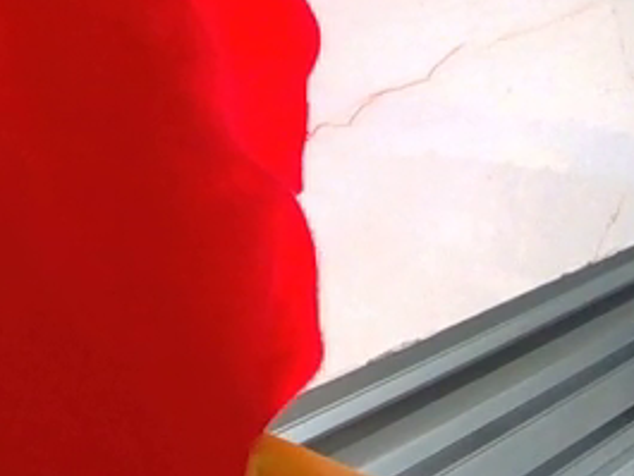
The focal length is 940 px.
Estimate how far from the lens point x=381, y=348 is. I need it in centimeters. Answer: Its depth is about 27.5 cm.
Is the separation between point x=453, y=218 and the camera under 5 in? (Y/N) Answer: N
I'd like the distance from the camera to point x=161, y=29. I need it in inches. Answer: Approximately 7.0 in.
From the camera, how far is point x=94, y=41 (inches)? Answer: About 6.7 in.
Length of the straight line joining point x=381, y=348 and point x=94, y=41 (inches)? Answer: They're about 5.4 in apart.
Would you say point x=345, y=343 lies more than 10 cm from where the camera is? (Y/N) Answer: Y
